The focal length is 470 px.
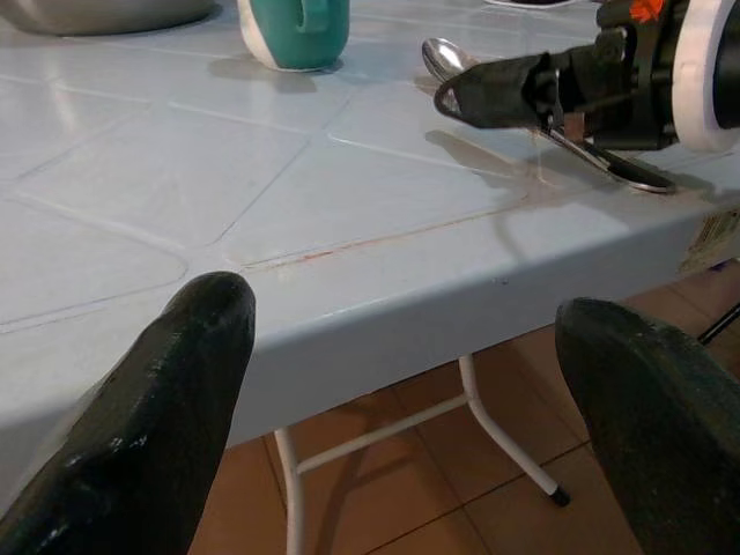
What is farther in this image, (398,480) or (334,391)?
(398,480)

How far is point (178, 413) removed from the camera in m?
0.065

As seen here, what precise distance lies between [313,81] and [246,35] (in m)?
0.060

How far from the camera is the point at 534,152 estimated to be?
9.34 inches

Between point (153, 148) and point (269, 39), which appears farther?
point (269, 39)

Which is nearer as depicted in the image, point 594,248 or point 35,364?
point 35,364

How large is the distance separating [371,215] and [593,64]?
0.108m

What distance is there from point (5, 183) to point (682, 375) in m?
0.257

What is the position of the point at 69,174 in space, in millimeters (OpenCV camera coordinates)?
(-140, -47, 213)

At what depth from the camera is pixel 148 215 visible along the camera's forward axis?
0.186 metres

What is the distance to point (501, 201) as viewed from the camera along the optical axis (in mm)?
200

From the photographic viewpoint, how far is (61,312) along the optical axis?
142 mm

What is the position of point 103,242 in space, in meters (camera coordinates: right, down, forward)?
(-0.100, -0.013, 0.172)

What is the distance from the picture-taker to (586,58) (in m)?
0.189

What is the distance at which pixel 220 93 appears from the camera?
0.303 meters

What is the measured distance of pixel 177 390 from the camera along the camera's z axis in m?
0.064

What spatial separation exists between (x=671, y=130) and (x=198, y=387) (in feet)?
0.652

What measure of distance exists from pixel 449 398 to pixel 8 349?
934 mm

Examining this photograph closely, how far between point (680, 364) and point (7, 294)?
18.0cm

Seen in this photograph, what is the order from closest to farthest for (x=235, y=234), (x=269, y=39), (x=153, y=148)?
(x=235, y=234), (x=153, y=148), (x=269, y=39)

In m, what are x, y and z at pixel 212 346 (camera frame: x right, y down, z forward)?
(-0.027, 0.011, 0.077)

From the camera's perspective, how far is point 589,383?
3.44 inches

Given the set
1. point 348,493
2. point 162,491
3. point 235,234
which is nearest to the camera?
point 162,491
